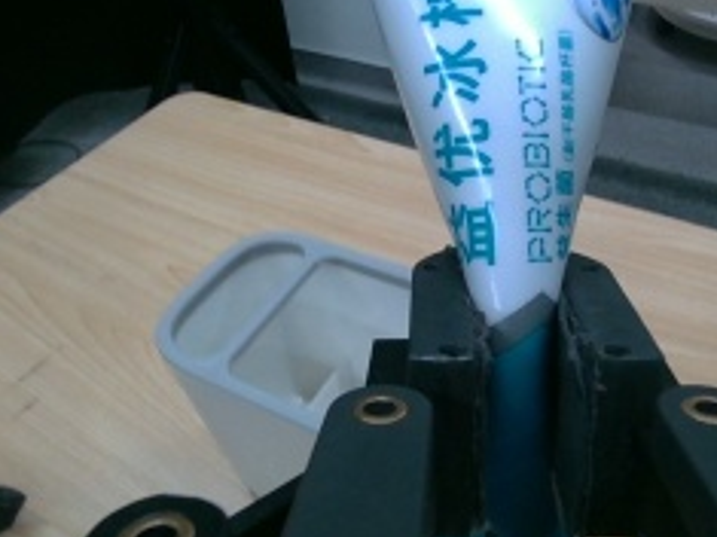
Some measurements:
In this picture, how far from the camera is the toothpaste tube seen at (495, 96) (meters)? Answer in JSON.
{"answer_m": 0.079}
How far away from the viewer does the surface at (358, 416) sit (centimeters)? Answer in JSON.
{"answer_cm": 7.1}
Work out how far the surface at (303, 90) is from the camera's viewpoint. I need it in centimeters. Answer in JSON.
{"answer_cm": 179.3}
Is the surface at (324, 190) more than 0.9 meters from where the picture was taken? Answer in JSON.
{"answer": false}
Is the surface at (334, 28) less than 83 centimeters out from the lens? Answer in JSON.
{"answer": false}
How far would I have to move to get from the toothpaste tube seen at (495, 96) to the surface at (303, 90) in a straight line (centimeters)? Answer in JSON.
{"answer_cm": 178.0}
